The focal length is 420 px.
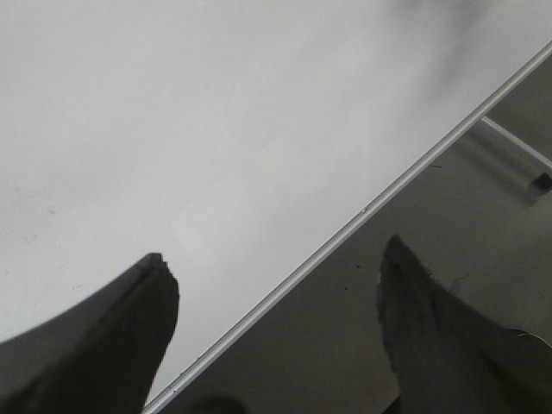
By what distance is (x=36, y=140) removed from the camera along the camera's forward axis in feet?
0.988

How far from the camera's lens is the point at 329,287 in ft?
3.759

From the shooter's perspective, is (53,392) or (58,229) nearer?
(53,392)

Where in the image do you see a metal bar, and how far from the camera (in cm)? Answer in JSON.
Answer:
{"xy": [517, 141], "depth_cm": 115.0}

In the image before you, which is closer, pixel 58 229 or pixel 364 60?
pixel 58 229

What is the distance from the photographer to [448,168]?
125.0 centimetres

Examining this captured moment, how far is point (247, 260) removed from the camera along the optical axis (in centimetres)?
43.4

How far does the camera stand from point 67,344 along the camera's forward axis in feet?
0.246

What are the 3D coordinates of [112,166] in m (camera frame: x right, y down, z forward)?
(-0.129, -0.016, 0.334)

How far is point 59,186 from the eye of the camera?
32.0 cm

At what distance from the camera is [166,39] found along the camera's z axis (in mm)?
322

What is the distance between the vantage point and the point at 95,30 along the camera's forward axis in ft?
0.974

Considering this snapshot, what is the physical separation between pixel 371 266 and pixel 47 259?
3.100ft

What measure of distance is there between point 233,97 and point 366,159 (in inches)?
6.89

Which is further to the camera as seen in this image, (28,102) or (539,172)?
(539,172)

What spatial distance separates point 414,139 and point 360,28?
0.152 meters

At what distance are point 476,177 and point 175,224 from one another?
108.5 centimetres

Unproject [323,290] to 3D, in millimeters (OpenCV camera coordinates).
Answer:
(125, 277, 1144)
